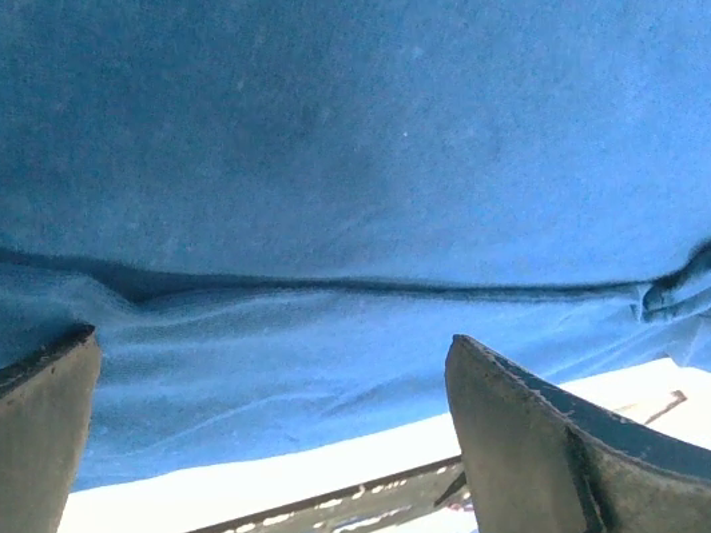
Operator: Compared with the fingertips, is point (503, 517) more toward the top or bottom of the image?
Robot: bottom
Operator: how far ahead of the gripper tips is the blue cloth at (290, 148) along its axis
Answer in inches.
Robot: 0.7 inches
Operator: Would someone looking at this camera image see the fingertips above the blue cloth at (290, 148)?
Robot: no
